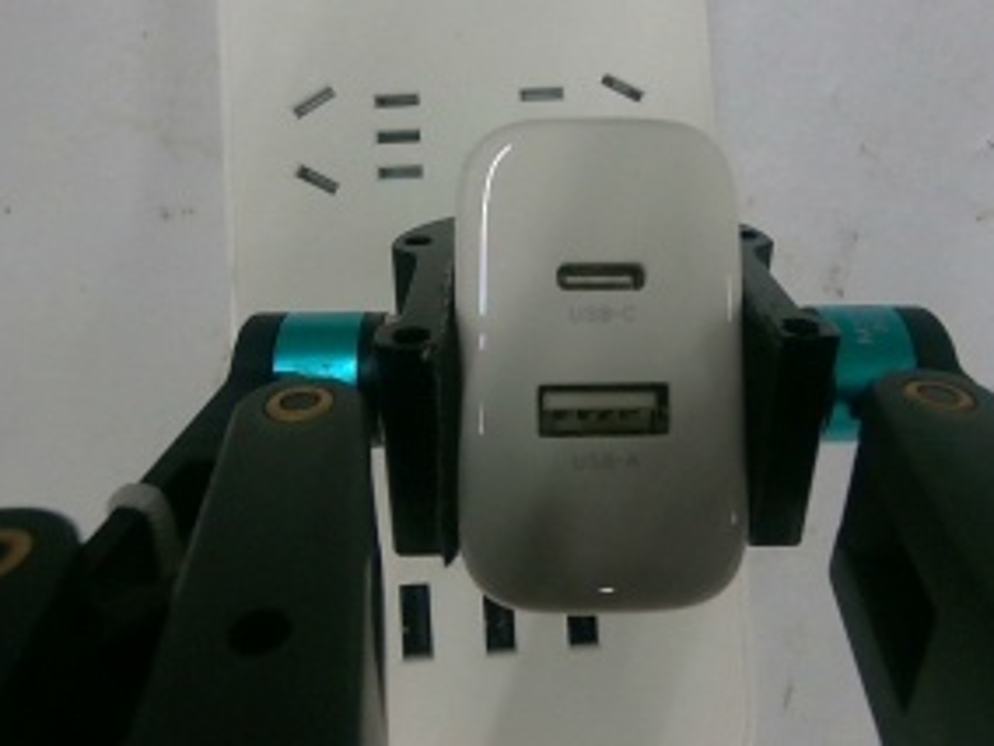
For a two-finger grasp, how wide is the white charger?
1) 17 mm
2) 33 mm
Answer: 2)
